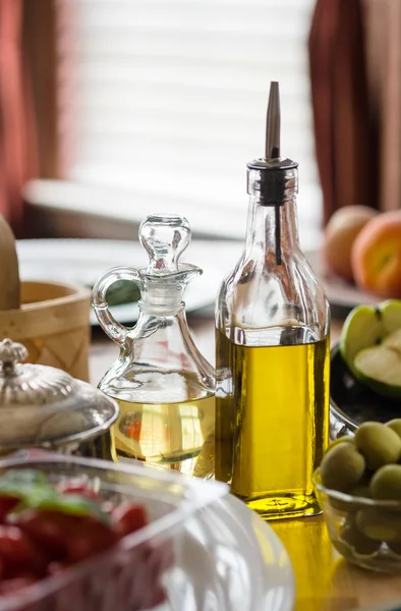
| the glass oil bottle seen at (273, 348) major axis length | 25.3 centimeters |
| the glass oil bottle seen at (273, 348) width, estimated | 6.4 centimeters |
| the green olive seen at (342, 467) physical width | 2.3 centimeters |
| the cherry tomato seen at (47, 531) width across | 2.6 centimeters |
